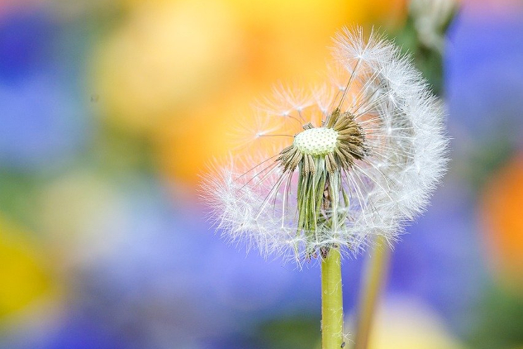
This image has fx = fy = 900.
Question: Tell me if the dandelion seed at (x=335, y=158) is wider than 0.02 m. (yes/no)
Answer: Yes

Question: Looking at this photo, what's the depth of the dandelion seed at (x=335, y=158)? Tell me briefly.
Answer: The dandelion seed at (x=335, y=158) is at a depth of 143 mm.

